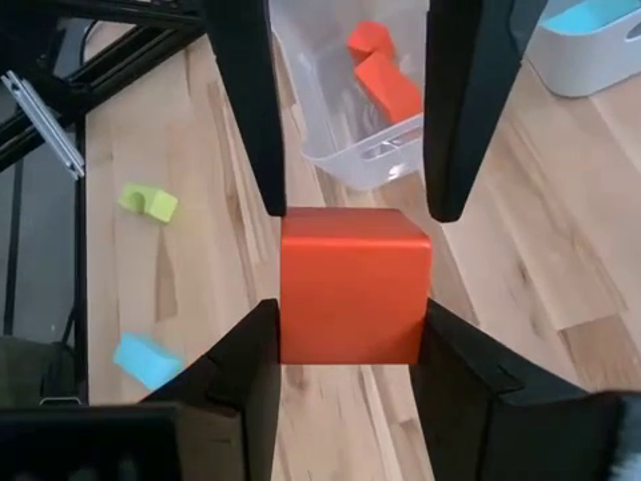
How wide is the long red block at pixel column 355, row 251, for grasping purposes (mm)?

Around 30 mm

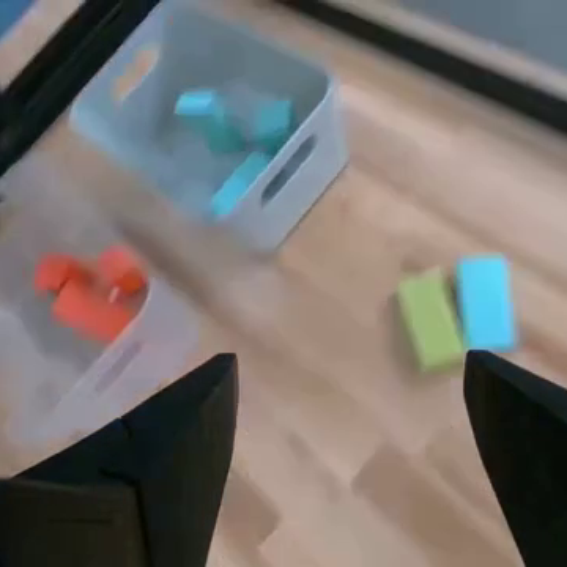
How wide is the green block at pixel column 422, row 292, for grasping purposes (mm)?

Around 32 mm

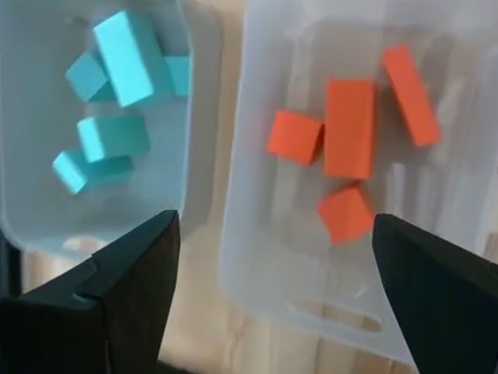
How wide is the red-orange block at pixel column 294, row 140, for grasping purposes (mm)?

Around 33 mm

